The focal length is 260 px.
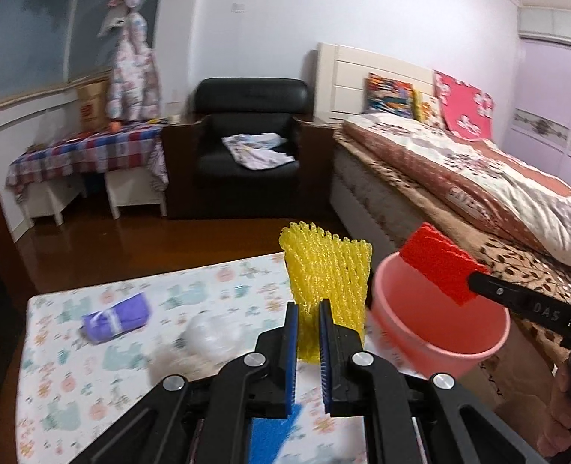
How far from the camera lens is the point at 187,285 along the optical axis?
1.160 ft

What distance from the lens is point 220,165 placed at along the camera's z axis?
129.5cm

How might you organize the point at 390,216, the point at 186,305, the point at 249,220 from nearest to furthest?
the point at 186,305 < the point at 390,216 < the point at 249,220

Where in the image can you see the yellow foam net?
(326, 280)

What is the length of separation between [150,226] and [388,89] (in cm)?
182.5

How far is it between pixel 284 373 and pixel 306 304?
51 mm

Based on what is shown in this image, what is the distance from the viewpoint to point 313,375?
25.4cm

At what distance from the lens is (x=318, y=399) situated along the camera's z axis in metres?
0.229

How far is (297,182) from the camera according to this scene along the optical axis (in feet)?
4.571

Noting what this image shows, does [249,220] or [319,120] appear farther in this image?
[319,120]

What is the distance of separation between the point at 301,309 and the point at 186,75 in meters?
1.955

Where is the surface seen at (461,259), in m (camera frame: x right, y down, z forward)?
(0.154, 0.023, 0.195)

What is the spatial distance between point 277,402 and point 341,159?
134.4 cm

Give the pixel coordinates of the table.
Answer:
(62, 378)

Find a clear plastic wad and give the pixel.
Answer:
[210,335]

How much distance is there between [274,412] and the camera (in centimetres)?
6.4

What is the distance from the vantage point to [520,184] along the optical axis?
504 mm

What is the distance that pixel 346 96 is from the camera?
1709 millimetres

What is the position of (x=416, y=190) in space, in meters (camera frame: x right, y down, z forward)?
(0.405, -0.133, 0.742)

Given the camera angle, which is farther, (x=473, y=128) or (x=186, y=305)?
(x=473, y=128)
